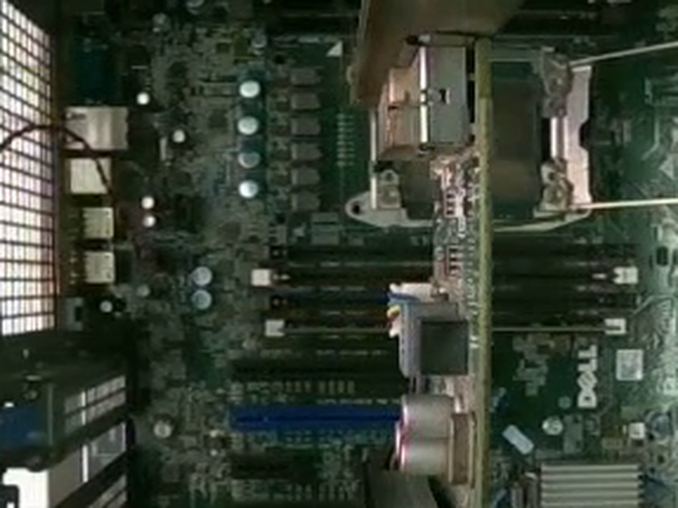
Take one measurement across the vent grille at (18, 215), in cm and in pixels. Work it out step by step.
Actual size ~ 11.2 cm
Endpoints: (18, 10), (18, 334)
Apparent size = 334 - 10 = 324 px
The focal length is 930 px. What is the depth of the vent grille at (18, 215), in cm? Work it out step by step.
Depth = focal length * actual size / apparent size = 930 * 11.2 / 324 = 32.1 cm
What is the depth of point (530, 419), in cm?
39.5
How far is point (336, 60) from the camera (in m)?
0.391
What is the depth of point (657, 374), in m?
0.396
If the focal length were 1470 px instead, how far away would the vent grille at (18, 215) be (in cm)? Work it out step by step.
Depth = focal length * actual size / apparent size = 1470 * 11.2 / 324 = 50.8 cm
